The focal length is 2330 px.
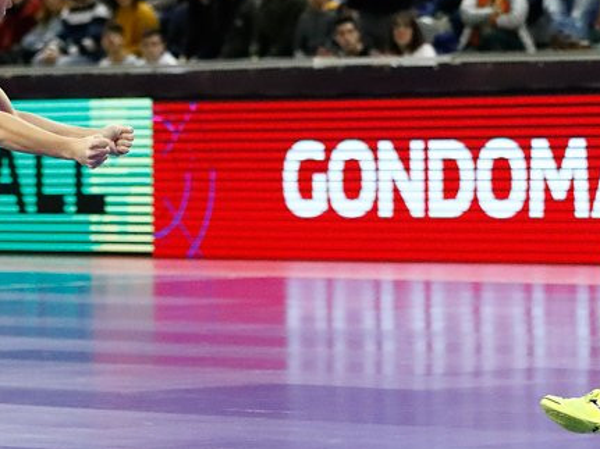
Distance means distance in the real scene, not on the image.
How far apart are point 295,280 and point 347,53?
2.97 meters

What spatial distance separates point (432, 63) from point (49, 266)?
13.9ft

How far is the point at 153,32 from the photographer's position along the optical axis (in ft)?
75.9

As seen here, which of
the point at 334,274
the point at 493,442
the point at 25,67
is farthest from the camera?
the point at 25,67

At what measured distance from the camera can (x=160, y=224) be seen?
23383mm

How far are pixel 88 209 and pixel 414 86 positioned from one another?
13.7 feet

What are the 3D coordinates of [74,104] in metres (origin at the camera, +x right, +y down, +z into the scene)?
(-2.28, -1.21, 23.59)

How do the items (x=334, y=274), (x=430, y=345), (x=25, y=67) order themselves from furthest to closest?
(x=25, y=67)
(x=334, y=274)
(x=430, y=345)

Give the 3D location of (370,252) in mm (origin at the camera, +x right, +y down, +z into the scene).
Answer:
(669, 263, 21951)

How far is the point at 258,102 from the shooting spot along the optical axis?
22598mm

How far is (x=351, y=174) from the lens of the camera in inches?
867

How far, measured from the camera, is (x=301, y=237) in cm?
2237

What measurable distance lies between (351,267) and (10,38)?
228 inches

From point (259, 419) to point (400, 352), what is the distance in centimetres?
315

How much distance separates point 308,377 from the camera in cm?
1243

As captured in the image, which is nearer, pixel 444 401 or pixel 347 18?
pixel 444 401

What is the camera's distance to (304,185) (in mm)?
22380

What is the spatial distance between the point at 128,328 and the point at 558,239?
252 inches

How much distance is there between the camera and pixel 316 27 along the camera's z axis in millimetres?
22225

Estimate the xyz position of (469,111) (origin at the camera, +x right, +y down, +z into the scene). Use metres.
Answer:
(1.56, -1.04, 21.35)

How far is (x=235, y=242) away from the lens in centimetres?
2285

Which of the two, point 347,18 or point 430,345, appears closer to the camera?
point 430,345

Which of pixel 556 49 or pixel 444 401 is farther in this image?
pixel 556 49
